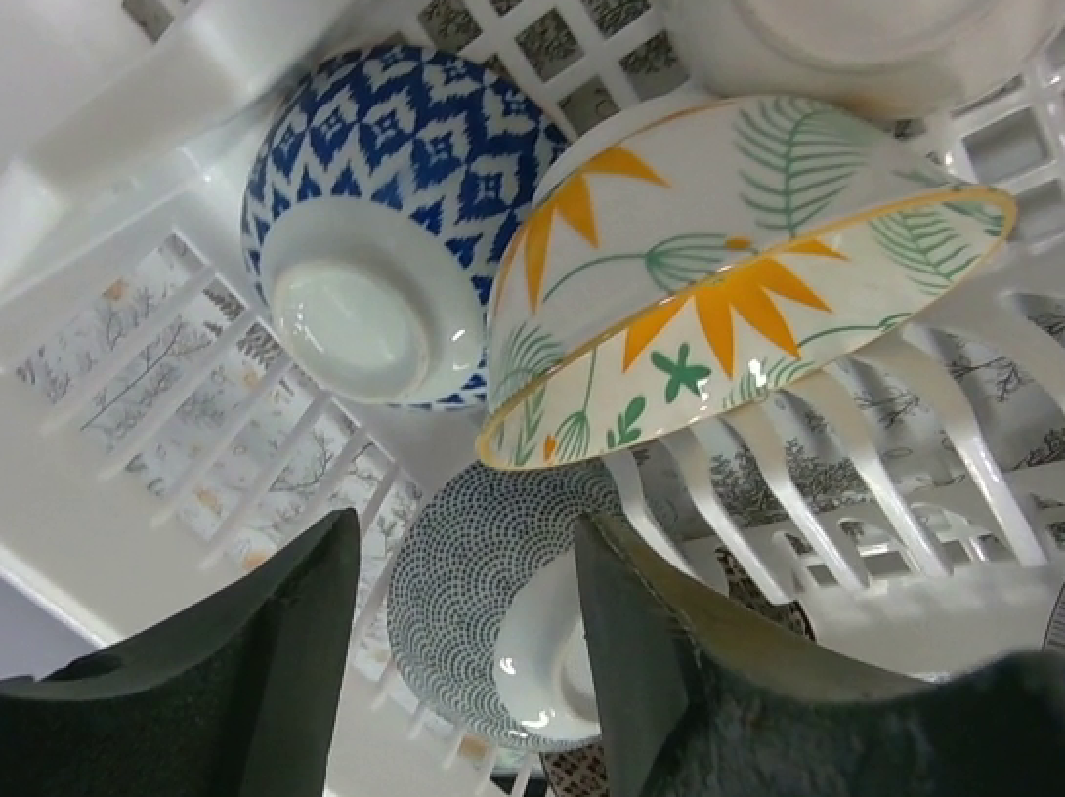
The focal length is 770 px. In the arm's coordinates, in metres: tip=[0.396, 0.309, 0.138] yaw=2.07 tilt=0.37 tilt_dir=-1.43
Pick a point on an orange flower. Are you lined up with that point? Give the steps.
Orange flower: pixel (571, 200)
Spot straight below the gripper: (610, 224)
Error right in the image ≈ 0.004 m
Error up in the image ≈ 0.045 m
Image right, in the arm's axes = (cos(yaw), sin(yaw)) = (cos(2.07), sin(2.07)) = (-0.479, 0.878)
Image up, in the arm's axes = (-sin(yaw), cos(yaw)) = (-0.878, -0.479)
Move = error right × image right + error up × image up = 0.004 × (-0.479, 0.878) + 0.045 × (-0.878, -0.479) = (-0.041, -0.018) m
New position = tip + move = (0.396, 0.309) + (-0.041, -0.018) = (0.355, 0.291) m
Distance to move = √((-0.041)² + (-0.018)²) = 0.045 m
Lined up (within 0.02 m)? 0.045 ≥ 0.02, so no
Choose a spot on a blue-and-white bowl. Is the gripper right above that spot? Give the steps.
Blue-and-white bowl: pixel (419, 135)
Spot straight below the gripper: (610, 224)
Error right in the image ≈ -0.047 m
Error up in the image ≈ 0.036 m
Image right, in the arm's axes = (cos(yaw), sin(yaw)) = (cos(2.07), sin(2.07)) = (-0.479, 0.878)
Image up, in the arm's axes = (-sin(yaw), cos(yaw)) = (-0.878, -0.479)
Move = error right × image right + error up × image up = -0.047 × (-0.479, 0.878) + 0.036 × (-0.878, -0.479) = (-0.009, -0.059) m
New position = tip + move = (0.396, 0.309) + (-0.009, -0.059) = (0.387, 0.250) m
Distance to move = √((-0.009)² + (-0.059)²) = 0.060 m
Lined up (within 0.02 m)? 0.060 ≥ 0.02, so no
